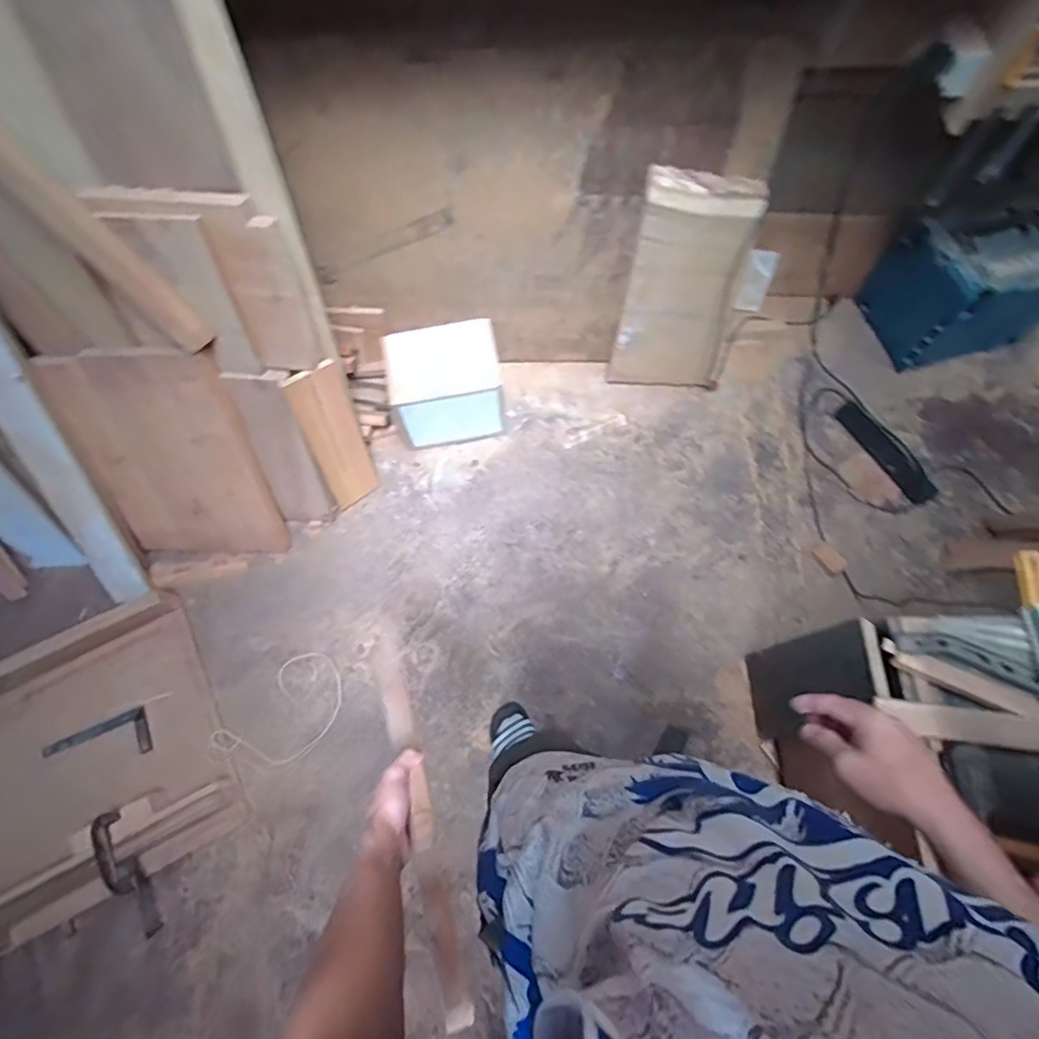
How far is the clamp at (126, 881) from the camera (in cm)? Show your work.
Opposite edges: (97, 816), (151, 936)
Real size ≈ 29.1 cm
Size in the image = √((151 - 97)² + (936 - 816)²) = 132 px
Focal length ≈ 560 px
Depth = focal length × real size / size in the image = 560 × 29.1 / 132 = 123.5 cm
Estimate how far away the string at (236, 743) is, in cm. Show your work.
Opposite edges: (224, 761), (328, 656)
Real size ≈ 37.3 cm
Size in the image = √((328 - 224)² + (761 - 656)²) = 148 px
Depth = focal length × real size / size in the image = 560 × 37.3 / 148 = 141.1 cm
